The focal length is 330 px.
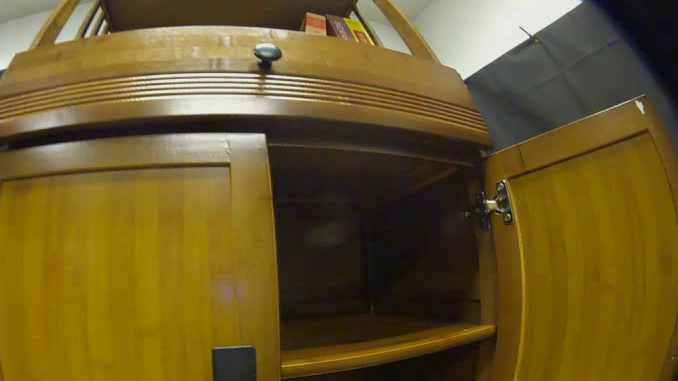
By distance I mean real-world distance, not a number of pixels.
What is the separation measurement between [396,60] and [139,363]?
465 millimetres

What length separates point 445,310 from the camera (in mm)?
417

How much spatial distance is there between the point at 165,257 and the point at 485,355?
0.39m

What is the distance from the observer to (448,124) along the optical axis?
36.5cm

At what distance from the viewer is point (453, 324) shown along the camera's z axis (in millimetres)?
365

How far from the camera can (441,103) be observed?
37.9 cm

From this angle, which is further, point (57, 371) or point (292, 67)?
point (292, 67)

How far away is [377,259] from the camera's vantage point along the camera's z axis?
24.38 inches

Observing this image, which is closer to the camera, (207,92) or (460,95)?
(207,92)

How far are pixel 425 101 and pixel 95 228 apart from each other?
377mm

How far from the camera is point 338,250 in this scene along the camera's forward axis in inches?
25.52

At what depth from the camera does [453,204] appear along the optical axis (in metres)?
0.43

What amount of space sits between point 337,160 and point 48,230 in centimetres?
30.0

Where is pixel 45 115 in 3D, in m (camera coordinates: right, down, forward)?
(-0.246, -0.098, 0.193)

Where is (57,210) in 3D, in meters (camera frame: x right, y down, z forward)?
(-0.220, 0.007, 0.183)

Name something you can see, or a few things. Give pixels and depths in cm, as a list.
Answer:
- inner shelf (384, 345): 28.7 cm
- round knob (267, 52): 28.3 cm
- wooden shoe cabinet (224, 80): 27.5 cm

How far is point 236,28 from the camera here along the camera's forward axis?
0.32m

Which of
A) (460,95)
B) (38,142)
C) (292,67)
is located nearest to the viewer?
(38,142)
